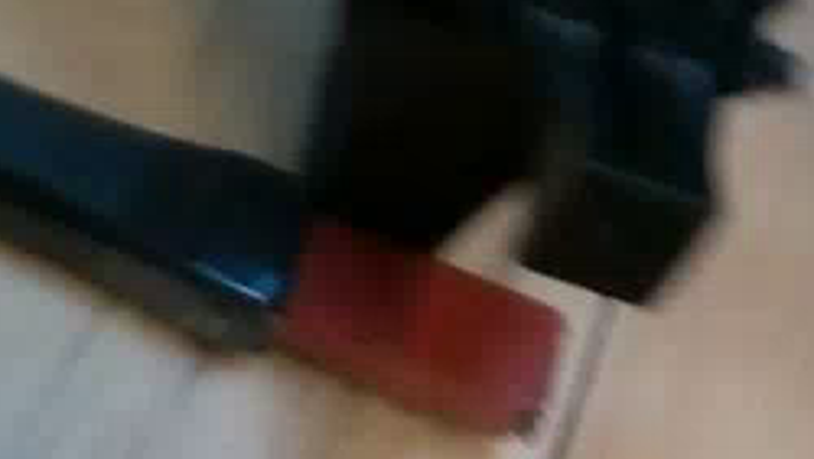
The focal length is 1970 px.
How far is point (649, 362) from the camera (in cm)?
35.8
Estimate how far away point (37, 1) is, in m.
0.360
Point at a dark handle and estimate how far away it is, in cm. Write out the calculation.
Position in the image: (187, 229)
Edge pixels: (64, 261), (117, 120)
Size in pixels = sqrt((117 - 64)^2 + (261 - 120)^2) = 151 px
Physical size: about 2.5 cm
Distance from the camera = focal length * physical size / size in pixels = 1970 * 2.5 / 151 = 32.6 cm
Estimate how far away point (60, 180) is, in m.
0.320
